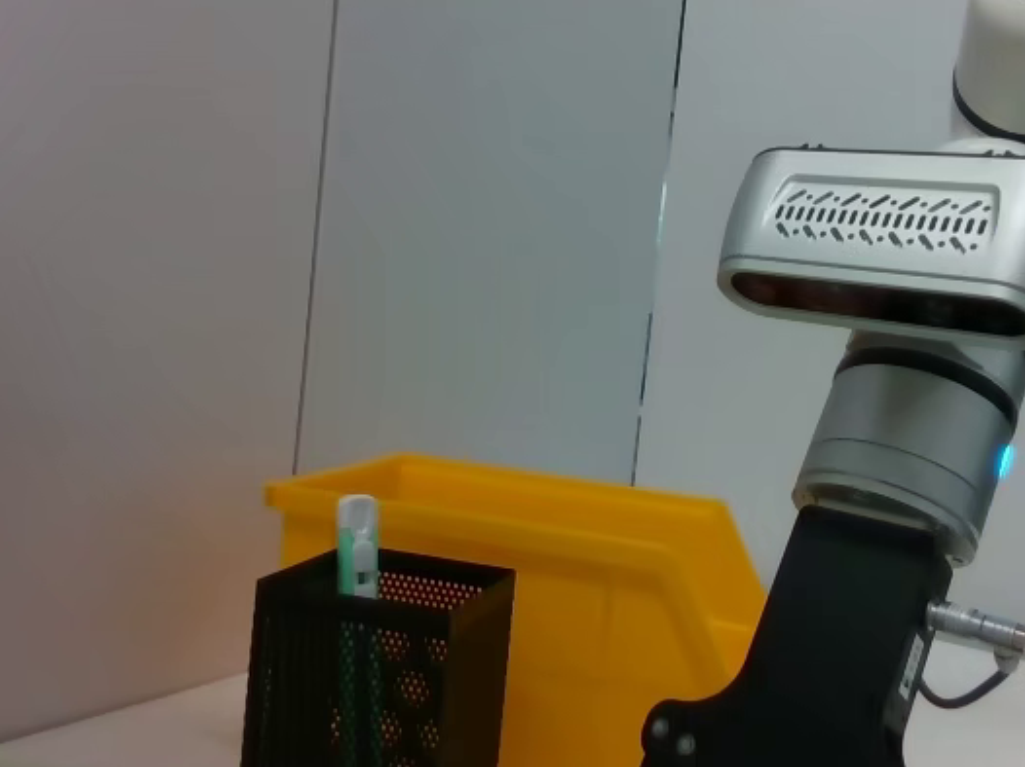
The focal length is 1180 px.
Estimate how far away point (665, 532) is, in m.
0.606
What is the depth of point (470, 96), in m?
0.753
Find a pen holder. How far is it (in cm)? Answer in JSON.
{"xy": [375, 695], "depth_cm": 39.8}
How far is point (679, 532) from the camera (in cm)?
60.4
